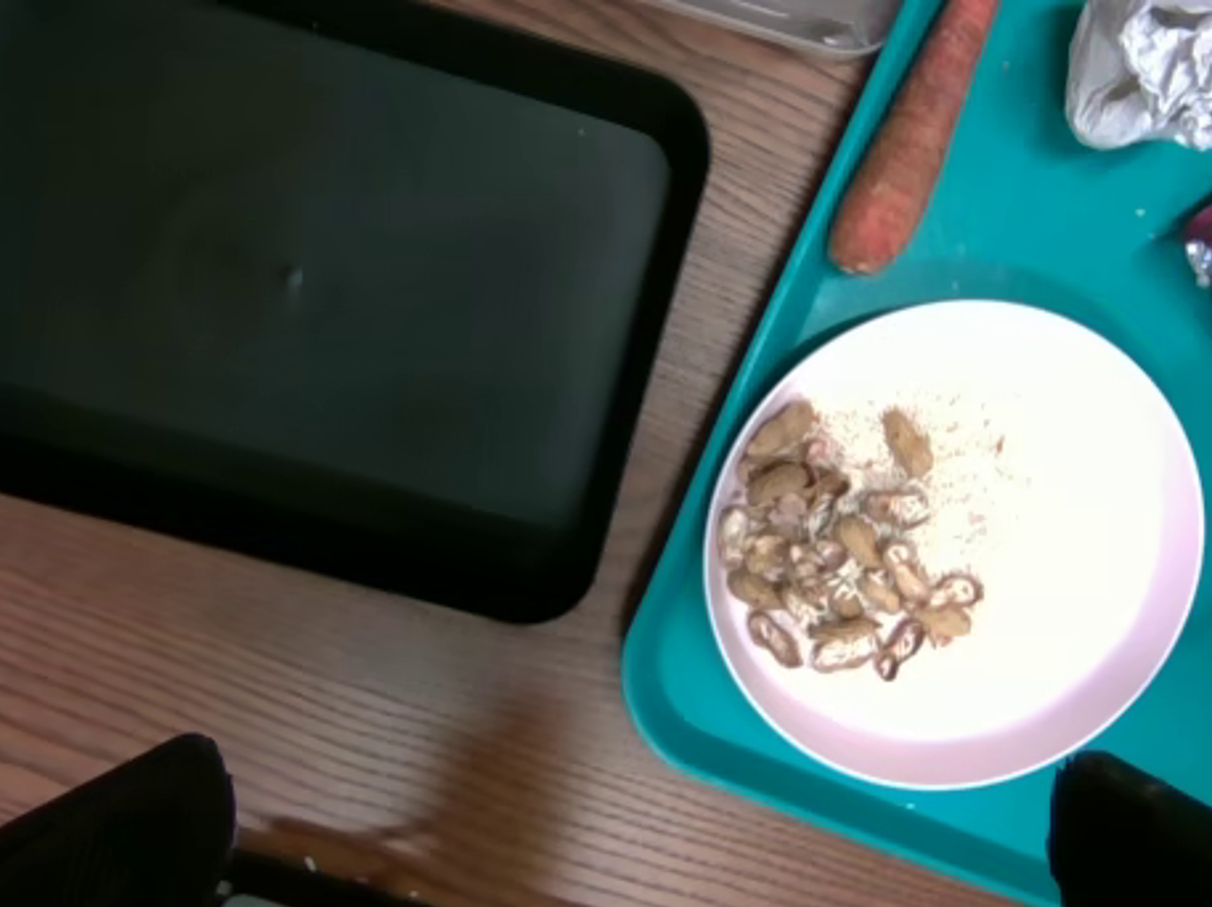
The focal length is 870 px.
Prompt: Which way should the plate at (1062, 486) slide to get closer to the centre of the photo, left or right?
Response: left

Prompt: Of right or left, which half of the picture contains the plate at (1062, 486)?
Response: right

